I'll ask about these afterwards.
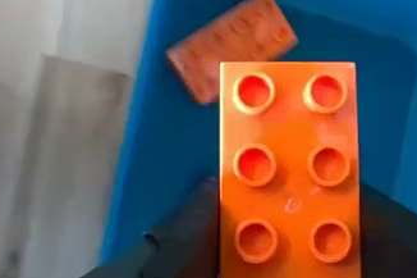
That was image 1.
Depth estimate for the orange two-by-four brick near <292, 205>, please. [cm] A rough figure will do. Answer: 9 centimetres
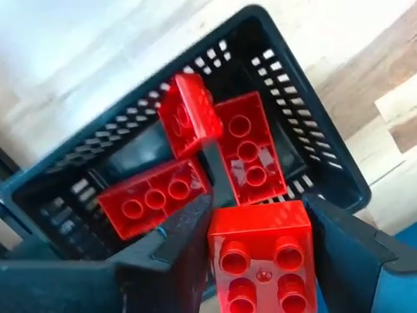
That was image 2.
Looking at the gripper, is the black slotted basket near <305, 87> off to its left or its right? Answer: Right
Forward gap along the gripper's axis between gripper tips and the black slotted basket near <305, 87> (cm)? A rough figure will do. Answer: 3 centimetres
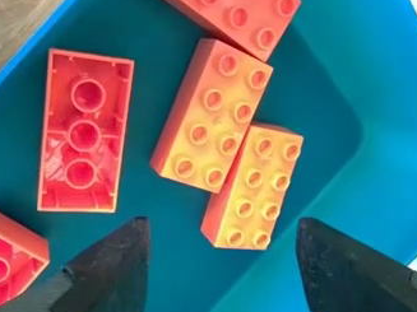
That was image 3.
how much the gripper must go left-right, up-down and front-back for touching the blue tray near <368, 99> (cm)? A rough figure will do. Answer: Right by 9 centimetres; up by 1 centimetre; forward by 13 centimetres
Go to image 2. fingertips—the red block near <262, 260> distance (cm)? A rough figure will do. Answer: 3 centimetres
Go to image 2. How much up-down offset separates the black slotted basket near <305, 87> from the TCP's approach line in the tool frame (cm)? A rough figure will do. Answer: Up by 4 centimetres
